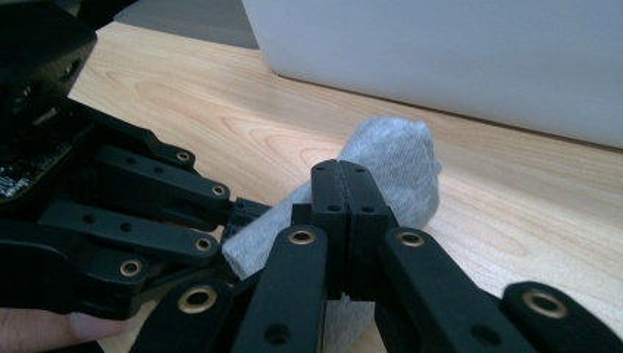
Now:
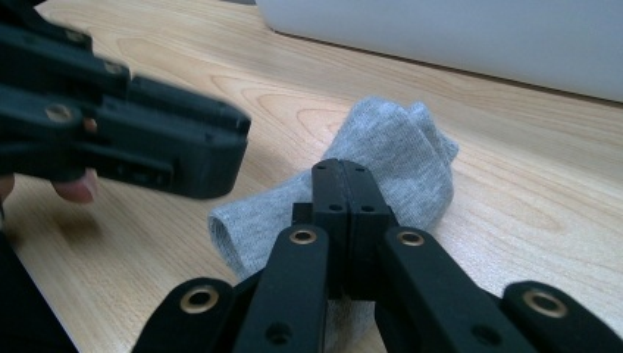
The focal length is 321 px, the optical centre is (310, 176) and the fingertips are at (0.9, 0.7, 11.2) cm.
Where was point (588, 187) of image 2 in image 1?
[552, 216]
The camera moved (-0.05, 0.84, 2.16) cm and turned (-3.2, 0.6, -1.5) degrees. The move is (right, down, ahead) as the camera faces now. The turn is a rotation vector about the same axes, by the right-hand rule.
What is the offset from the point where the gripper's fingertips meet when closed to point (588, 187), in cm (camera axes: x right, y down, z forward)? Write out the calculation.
In image 1: (552, 216)
Lens distortion: small
Without the rotation = (552, 216) rotated by (3.2, -0.6, 1.5) degrees = (544, 204)
Shift in x = 544 − 588 = -44 px
Pixels from centre = 544 − 310 = 234 px
Depth = (focal length × move right − pixels from centre × move ahead) / shift = (321 × (-0.05) − 234 × 2.16) / (-44) = (-16.05 − 505.44) / (-44) = -521.49 / (-44) = 11.9 cm
Right of the camera = (x − centre x) × depth / focal length = (588 − 310) × 11.9 / 321 = 10.3 cm
Down from the camera = (y − centre y) × depth / focal length = (187 − 176) × 11.9 / 321 = 0.4 cm
From the fingertips = (right, down, depth) − fingertips = (10.3, 0.4, 11.9) − (0.9, 0.7, 11.2) = (9.4, -0.3, 0.7) cm
Is that point where the fingertips would close? no
